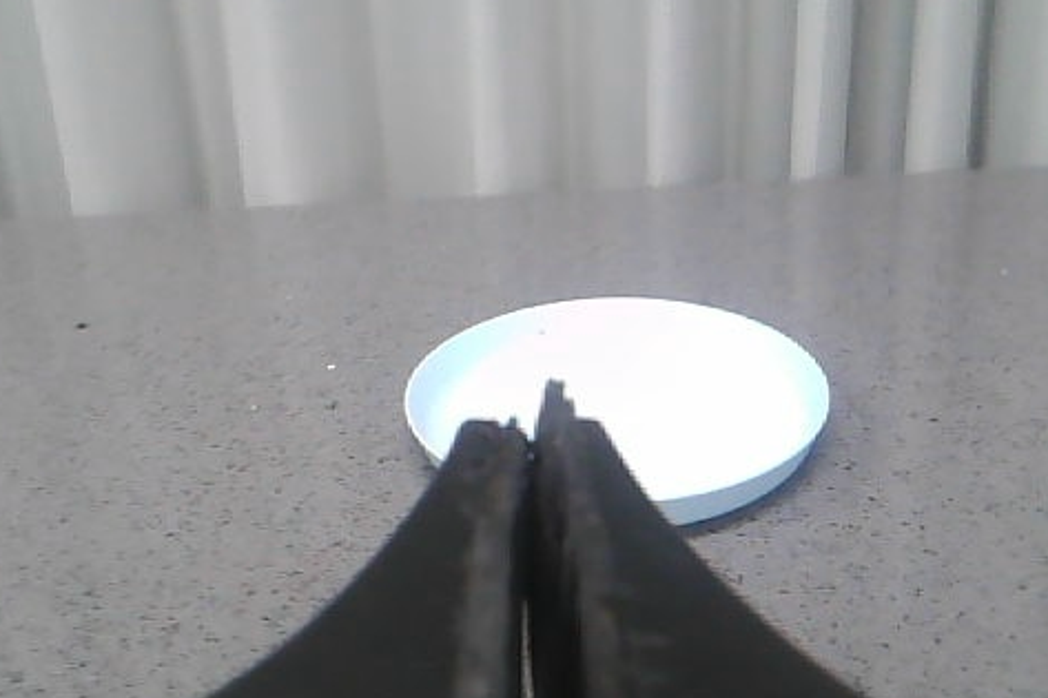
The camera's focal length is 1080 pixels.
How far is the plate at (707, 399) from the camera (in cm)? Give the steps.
Physical size ≈ 17.9 cm
Opposite edges: (433, 351), (810, 443)
Size in pixels = √((810 − 433)² + (443 − 351)²) = 388 px
Distance = focal length × physical size / size in pixels = 1080 × 17.9 / 388 = 49.8 cm
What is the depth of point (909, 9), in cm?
79.3
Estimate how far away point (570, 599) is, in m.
0.09
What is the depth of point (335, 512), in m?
0.43
